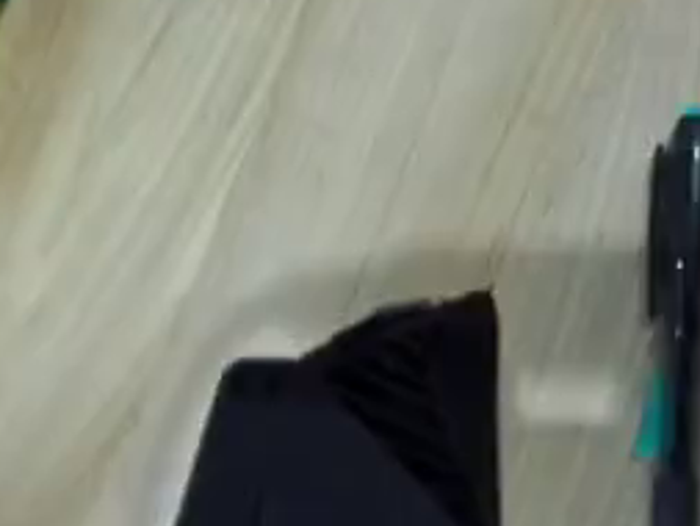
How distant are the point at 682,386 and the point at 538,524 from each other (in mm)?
52

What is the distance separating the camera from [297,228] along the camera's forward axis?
0.943 feet

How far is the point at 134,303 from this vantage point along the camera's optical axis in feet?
0.97

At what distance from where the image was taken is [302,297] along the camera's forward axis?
11.17 inches

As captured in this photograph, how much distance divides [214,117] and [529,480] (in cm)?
13.6

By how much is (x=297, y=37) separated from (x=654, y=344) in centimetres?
13.5

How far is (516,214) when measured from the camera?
27.1cm

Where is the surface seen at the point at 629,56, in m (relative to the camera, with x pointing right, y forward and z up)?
(0.077, 0.270, 0.057)

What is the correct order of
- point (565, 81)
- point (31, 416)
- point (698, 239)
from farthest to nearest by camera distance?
point (31, 416)
point (565, 81)
point (698, 239)

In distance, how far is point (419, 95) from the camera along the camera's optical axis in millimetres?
284

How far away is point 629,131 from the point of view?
0.874 ft

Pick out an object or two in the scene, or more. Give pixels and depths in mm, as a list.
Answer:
- black pen [676, 336]: 249 mm

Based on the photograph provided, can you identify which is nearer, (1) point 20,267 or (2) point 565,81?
(2) point 565,81

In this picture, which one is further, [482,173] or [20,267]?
[20,267]

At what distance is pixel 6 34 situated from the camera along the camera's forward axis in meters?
0.32

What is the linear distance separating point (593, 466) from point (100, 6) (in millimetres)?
197

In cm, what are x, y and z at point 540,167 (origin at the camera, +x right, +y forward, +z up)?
(5.2, 27.2, 2.6)

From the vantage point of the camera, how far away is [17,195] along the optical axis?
0.31m
